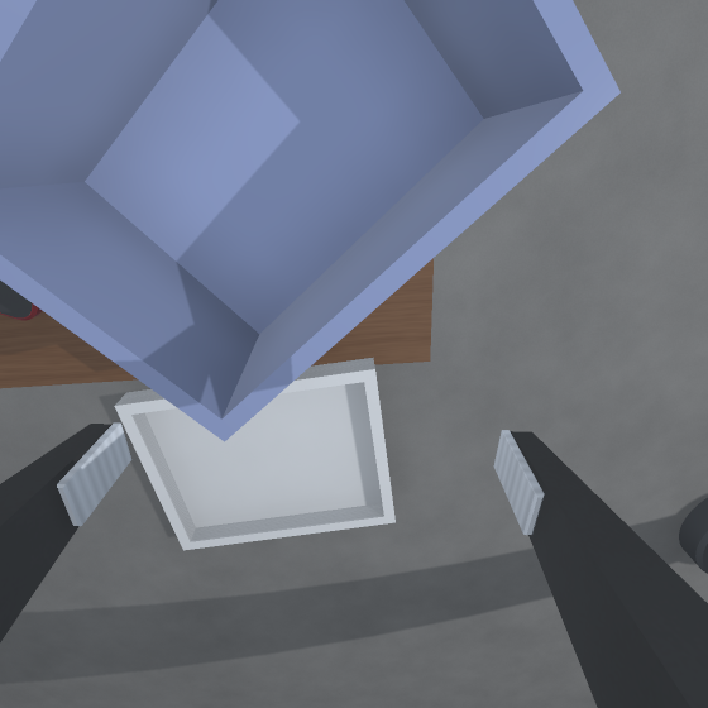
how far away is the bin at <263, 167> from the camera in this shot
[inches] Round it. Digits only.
8
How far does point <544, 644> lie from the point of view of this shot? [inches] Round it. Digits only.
16
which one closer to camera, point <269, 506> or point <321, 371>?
point <321, 371>
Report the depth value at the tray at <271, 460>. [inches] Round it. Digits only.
11
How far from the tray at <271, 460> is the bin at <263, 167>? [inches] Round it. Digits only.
7
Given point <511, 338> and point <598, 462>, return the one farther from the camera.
point <598, 462>
